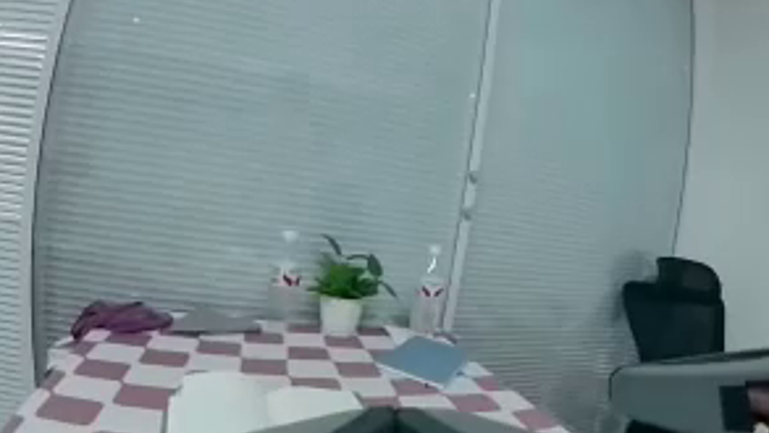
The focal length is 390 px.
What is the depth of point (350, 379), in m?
0.69
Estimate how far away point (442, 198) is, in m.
1.09
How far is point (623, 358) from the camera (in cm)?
144.7
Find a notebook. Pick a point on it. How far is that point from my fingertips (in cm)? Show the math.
Where the fingertips would meet: pixel (422, 401), depth ≈ 11.0 cm
Notebook: pixel (426, 360), depth ≈ 80.2 cm
Ahead = object depth - fingertip depth = 80.2 - 11.0 = 69.2 cm
Right of the fingertips ≈ 5.8 cm
Down from the fingertips ≈ 24.4 cm
Total distance = √(ahead² + right² + down²) = √(69.2² + 5.8² + 24.4²) = 73.6 cm
